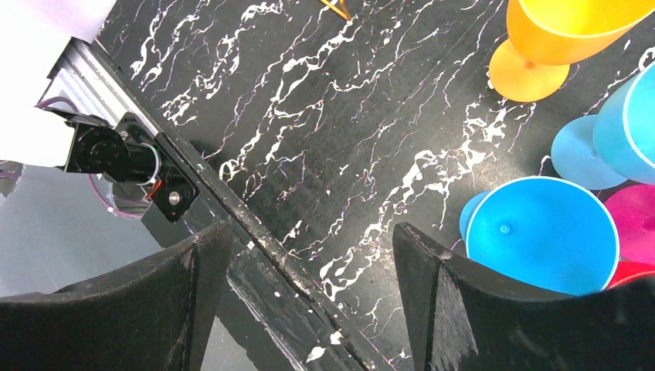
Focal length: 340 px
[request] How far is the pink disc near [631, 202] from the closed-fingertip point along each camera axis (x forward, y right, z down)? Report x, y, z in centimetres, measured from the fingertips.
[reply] (16.7, 29.8, -0.4)
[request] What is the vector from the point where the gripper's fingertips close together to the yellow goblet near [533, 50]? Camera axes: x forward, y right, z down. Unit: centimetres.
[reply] (9.0, 15.6, -11.7)
